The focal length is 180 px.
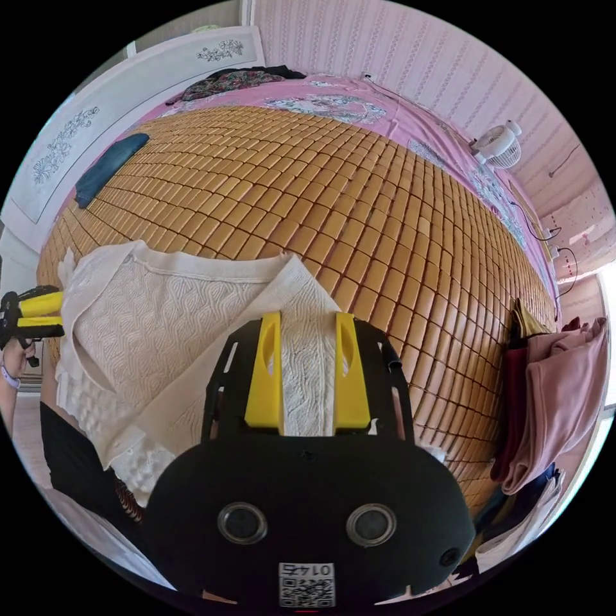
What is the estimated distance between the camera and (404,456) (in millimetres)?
41

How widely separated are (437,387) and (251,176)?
36.3 centimetres

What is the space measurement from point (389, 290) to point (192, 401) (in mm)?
232

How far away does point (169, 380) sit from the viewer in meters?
0.141

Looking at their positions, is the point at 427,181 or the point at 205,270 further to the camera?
the point at 427,181

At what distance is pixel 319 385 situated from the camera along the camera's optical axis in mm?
152

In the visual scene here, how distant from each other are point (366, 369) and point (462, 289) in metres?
0.232

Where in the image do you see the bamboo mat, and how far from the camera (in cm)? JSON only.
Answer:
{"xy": [359, 212], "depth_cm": 20.4}

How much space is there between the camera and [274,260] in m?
0.178

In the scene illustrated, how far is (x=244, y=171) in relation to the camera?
20.6cm

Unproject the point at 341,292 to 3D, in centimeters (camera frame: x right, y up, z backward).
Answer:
(3.3, 2.2, -18.2)

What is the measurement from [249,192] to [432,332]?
0.287 metres

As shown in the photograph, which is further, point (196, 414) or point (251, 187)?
point (251, 187)

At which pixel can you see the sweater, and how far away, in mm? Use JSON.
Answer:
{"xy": [160, 314], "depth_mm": 154}

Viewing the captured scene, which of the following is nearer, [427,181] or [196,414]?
[196,414]

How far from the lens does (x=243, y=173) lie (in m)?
0.205

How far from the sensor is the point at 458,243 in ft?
0.700

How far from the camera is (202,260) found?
0.172m

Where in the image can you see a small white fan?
[496,144]

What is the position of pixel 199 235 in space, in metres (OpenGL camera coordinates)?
(-0.133, 0.095, -0.181)
